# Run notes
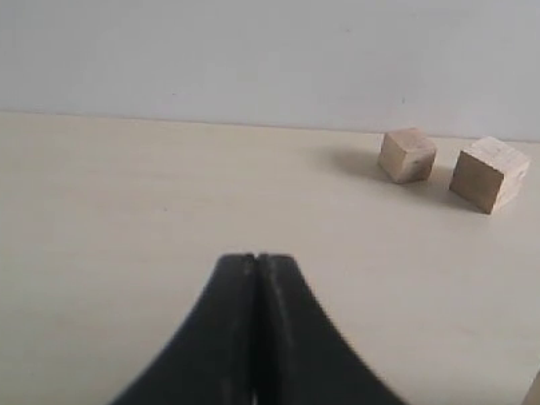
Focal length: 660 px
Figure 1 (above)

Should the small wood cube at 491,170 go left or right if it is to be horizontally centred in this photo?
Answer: left
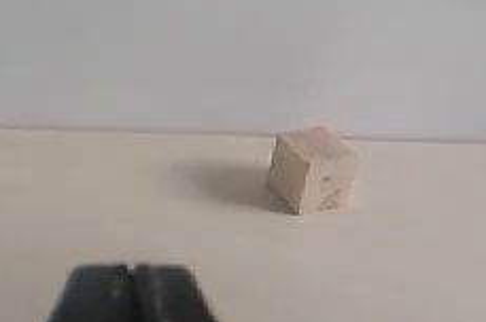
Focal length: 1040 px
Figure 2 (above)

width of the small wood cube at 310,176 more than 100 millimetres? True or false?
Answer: false
